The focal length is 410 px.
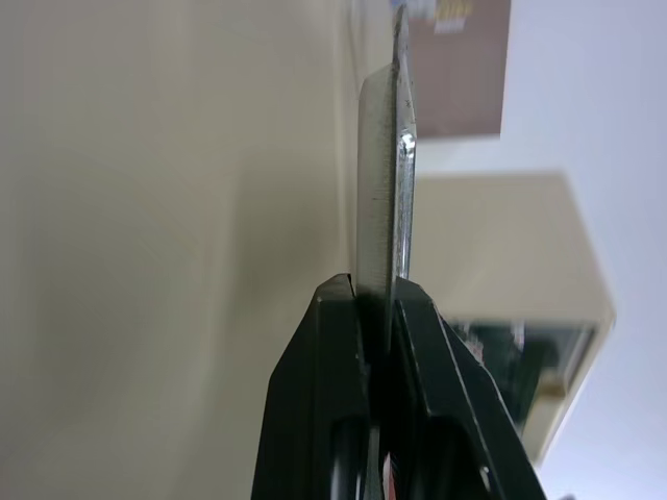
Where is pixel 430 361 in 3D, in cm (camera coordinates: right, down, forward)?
(1.5, 1.7, 6.2)

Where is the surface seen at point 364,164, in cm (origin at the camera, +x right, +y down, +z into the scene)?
(0.6, -1.6, 7.3)

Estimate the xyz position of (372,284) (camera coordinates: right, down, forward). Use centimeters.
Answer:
(0.7, 0.6, 7.1)

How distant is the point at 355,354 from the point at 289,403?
0.012 metres

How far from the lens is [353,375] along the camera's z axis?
61 mm

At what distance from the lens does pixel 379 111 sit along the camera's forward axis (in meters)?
0.071

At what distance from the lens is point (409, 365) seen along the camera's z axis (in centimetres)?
6.2

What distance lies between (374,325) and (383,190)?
0.023 metres

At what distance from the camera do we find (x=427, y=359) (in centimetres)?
6.2

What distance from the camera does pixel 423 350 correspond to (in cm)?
6.3

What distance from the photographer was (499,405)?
6.0 centimetres

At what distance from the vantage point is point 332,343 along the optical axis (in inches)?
2.55

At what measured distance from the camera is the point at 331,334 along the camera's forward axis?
0.216 ft

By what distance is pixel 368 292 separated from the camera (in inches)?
2.84
